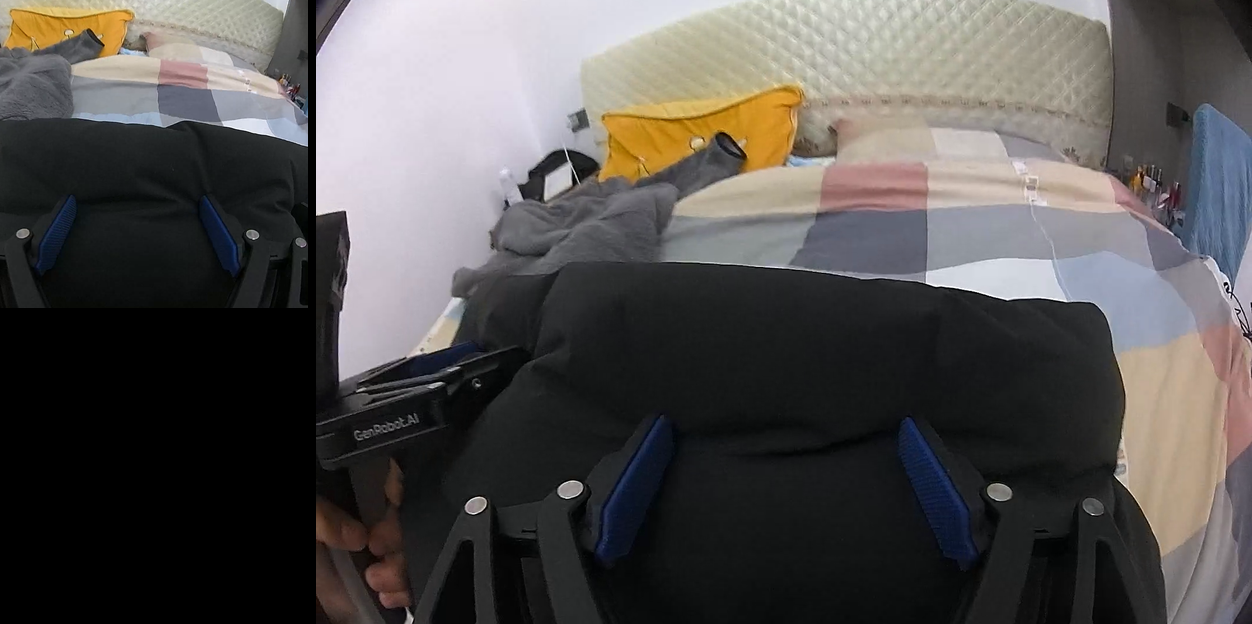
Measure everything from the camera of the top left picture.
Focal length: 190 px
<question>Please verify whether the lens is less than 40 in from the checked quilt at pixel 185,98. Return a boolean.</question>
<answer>true</answer>
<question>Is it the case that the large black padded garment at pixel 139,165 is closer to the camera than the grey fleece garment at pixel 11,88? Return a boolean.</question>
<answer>true</answer>
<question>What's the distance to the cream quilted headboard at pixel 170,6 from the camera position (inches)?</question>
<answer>28.8 in</answer>
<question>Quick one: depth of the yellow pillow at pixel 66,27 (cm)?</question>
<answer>63.0 cm</answer>
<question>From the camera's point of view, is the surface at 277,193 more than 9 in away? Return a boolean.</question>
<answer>false</answer>
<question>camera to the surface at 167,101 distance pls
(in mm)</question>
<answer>499 mm</answer>
